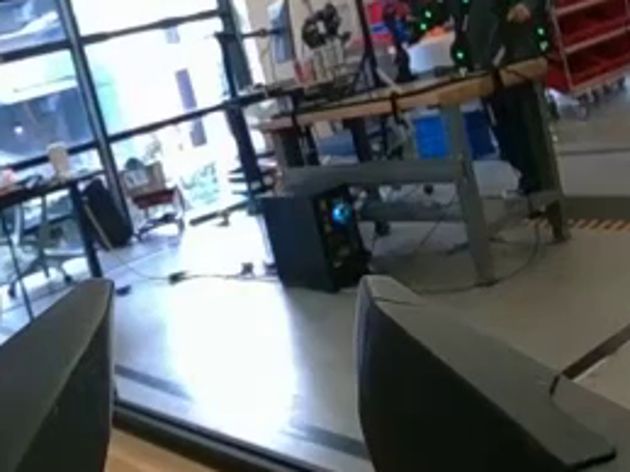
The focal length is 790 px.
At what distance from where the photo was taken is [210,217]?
17.075ft

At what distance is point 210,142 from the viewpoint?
202.48 inches

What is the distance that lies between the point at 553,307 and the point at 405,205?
1.25 m

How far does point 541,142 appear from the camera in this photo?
146.84 inches

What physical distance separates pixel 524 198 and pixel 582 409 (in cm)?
384.7

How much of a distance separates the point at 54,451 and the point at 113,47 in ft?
16.95

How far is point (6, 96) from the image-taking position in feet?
15.21

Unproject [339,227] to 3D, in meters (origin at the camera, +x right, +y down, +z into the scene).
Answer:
(0.094, -0.042, 3.690)

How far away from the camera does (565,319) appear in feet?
9.00

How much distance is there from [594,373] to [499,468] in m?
2.42

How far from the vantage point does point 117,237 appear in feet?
16.33

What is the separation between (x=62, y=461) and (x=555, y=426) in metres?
0.04

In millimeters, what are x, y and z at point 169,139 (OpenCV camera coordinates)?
(-954, -624, 5055)

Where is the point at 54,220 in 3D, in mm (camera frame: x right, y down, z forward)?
(-1572, -92, 4608)

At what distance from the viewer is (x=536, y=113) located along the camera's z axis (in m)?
3.70

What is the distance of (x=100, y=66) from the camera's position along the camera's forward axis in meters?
4.90

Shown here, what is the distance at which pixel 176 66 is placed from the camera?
5.11m
